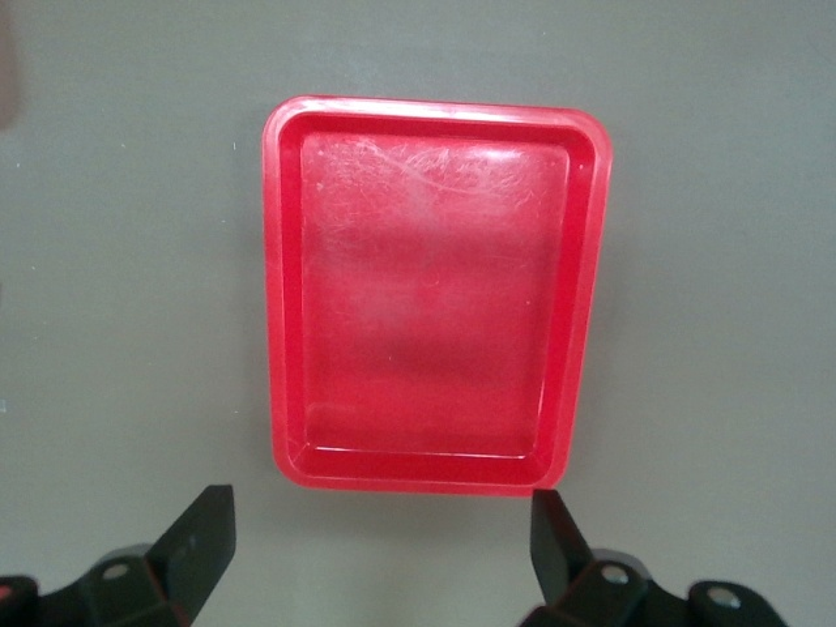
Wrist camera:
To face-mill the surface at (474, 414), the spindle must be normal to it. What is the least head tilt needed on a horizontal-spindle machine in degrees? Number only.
90
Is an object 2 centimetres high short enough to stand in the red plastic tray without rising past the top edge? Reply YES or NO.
YES
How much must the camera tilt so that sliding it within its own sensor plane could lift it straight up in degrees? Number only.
74
